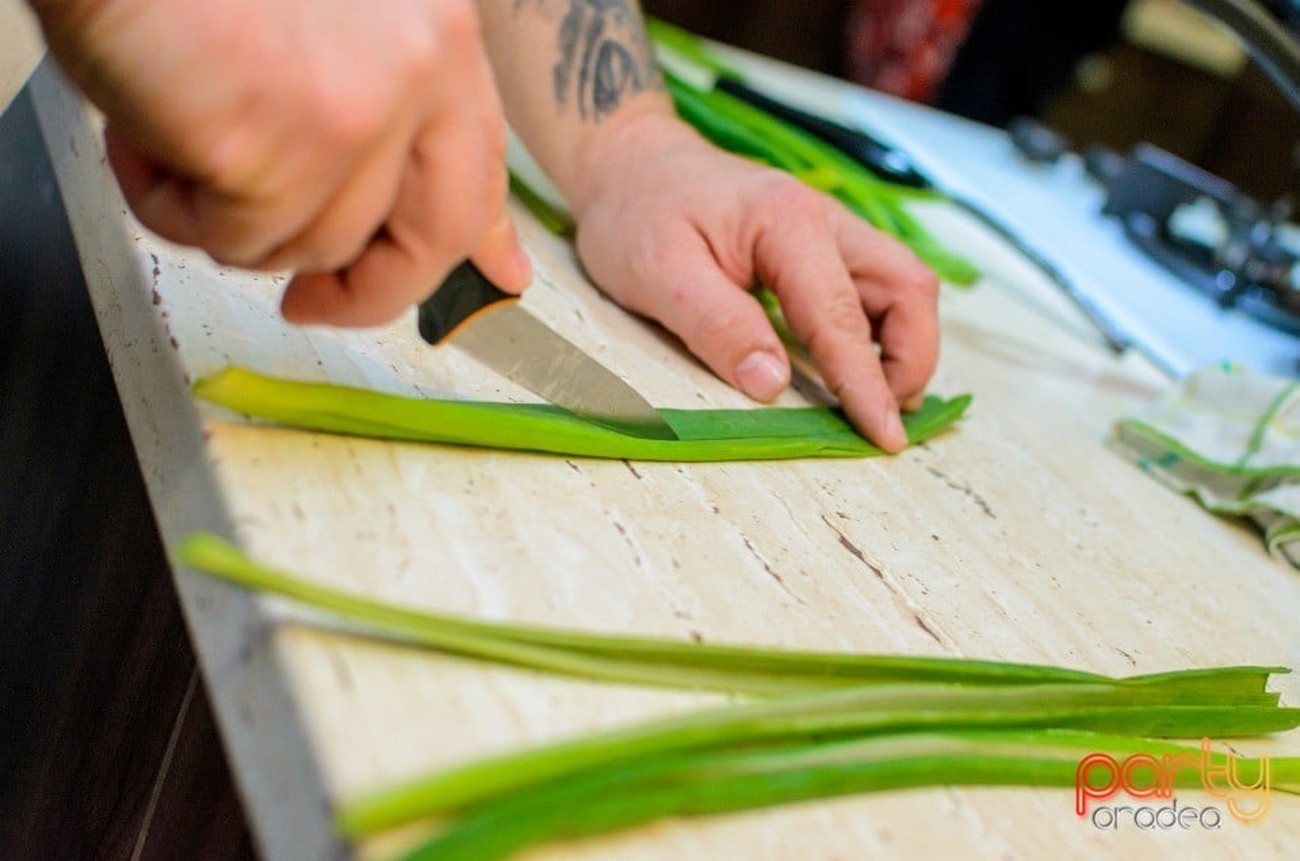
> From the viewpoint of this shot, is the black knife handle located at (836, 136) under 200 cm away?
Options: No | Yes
Yes
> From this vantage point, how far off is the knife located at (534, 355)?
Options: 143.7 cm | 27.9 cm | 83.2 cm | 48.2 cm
48.2 cm
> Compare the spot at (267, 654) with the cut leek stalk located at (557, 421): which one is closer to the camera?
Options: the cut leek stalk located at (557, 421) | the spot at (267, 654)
the spot at (267, 654)
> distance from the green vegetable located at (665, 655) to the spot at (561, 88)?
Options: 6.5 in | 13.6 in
13.6 in
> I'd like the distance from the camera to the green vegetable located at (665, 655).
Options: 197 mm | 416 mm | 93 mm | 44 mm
416 mm
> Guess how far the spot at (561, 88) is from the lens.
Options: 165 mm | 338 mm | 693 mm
693 mm
